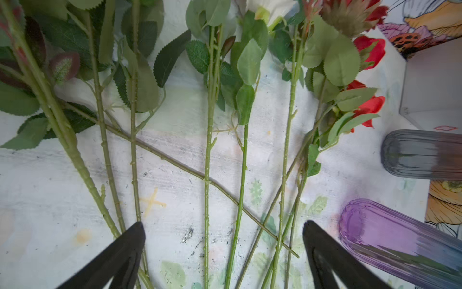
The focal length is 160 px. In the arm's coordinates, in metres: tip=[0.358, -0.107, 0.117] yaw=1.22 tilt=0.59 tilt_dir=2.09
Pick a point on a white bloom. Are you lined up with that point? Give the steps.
White bloom: pixel (270, 10)
Going straight down, the gripper lands at: (189, 181)
Offset right in the image ~ 0.087 m
Offset up in the image ~ 0.188 m
Image right, in the arm's axes = (cos(yaw), sin(yaw)) = (cos(1.22), sin(1.22)) = (0.344, 0.939)
Image up, in the arm's axes = (-sin(yaw), cos(yaw)) = (-0.939, 0.344)
Move = offset right * image right + offset up * image up = 0.087 * (0.344, 0.939) + 0.188 * (-0.939, 0.344) = (-0.147, 0.146) m
Goal = tip + move = (0.358, -0.107) + (-0.147, 0.146) = (0.211, 0.039) m
Distance to move = sqrt((-0.147)**2 + 0.146**2) = 0.207 m
Lined up (within 0.02 m)? 0.207 >= 0.02, so no
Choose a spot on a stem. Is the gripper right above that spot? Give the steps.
Stem: pixel (87, 14)
Going straight down, the gripper lands at: (189, 181)
Offset right in the image ~ -0.092 m
Offset up in the image ~ 0.152 m
Image right, in the arm's axes = (cos(yaw), sin(yaw)) = (cos(1.22), sin(1.22)) = (0.344, 0.939)
Image up, in the arm's axes = (-sin(yaw), cos(yaw)) = (-0.939, 0.344)
Move = offset right * image right + offset up * image up = -0.092 * (0.344, 0.939) + 0.152 * (-0.939, 0.344) = (-0.174, -0.034) m
Goal = tip + move = (0.358, -0.107) + (-0.174, -0.034) = (0.184, -0.141) m
Distance to move = sqrt((-0.174)**2 + (-0.034)**2) = 0.177 m
Lined up (within 0.02 m)? 0.177 >= 0.02, so no
